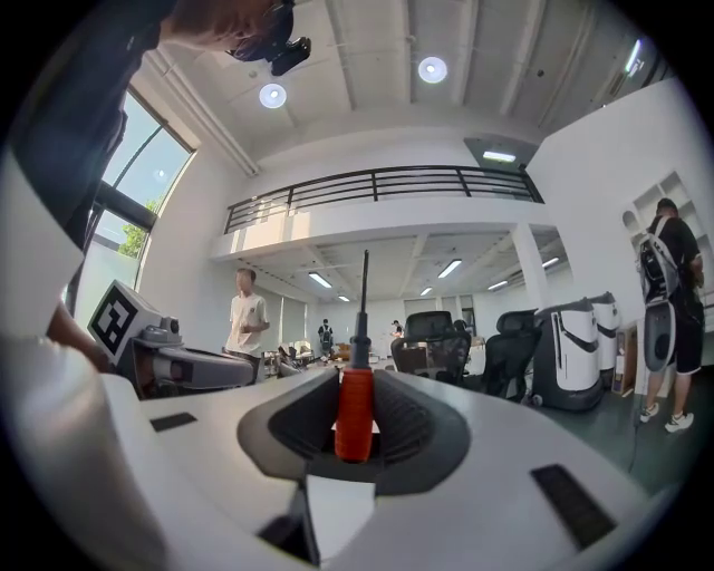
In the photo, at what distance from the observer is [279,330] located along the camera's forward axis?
16.411 feet

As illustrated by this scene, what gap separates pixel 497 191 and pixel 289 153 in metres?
4.38

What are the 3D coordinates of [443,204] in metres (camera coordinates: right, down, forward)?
(1.191, -1.160, 2.113)

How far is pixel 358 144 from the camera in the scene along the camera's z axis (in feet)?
10.10

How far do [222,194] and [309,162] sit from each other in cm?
203.2

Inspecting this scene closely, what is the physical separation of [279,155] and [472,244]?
4.79 metres

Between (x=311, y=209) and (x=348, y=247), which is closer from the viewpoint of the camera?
(x=311, y=209)

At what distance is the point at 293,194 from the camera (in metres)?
2.79

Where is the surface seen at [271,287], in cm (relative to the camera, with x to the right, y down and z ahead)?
(-249.2, 4.0, 440.9)

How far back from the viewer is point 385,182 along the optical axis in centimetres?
261.4

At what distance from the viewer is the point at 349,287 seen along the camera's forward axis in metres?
5.64

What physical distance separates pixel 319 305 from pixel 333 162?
4.68m

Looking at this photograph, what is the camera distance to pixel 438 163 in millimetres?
2722

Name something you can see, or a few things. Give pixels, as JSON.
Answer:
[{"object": "red handle", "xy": [354, 413]}]

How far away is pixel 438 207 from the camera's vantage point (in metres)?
2.12

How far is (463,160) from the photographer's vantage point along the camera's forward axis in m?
2.69

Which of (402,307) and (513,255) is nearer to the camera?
(513,255)
